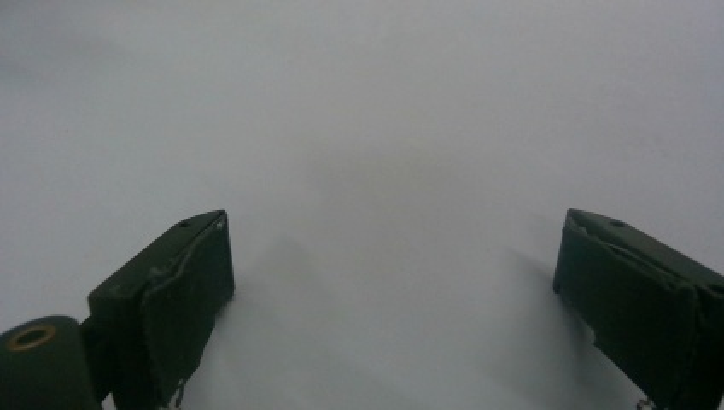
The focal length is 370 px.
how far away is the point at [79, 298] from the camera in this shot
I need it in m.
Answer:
0.102
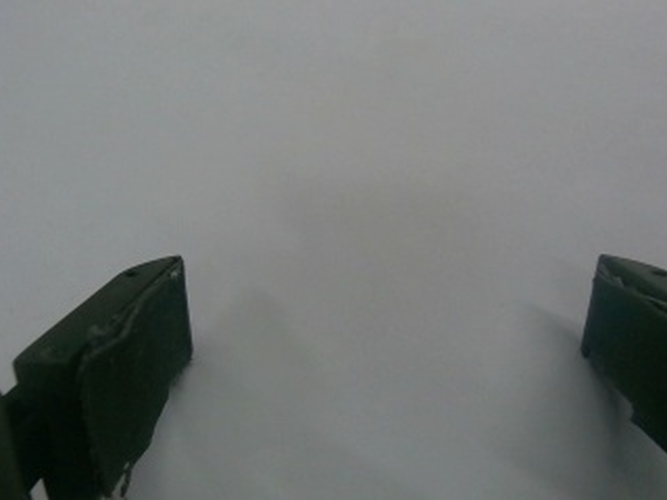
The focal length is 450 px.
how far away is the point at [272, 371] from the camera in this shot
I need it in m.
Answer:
0.102
